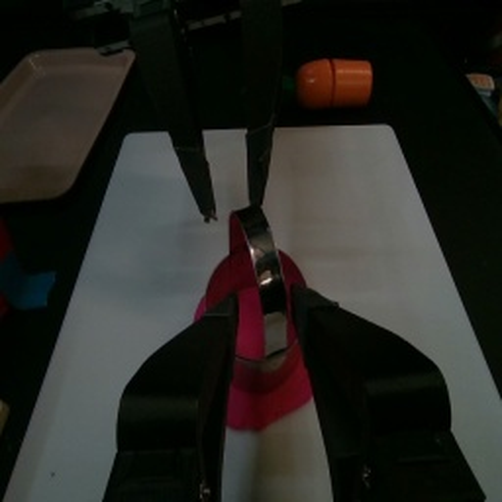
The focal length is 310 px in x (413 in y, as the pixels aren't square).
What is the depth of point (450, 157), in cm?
28.1
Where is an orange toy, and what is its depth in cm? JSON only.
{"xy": [338, 79], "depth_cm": 28.9}
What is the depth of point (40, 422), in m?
0.172
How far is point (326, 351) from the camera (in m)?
0.097
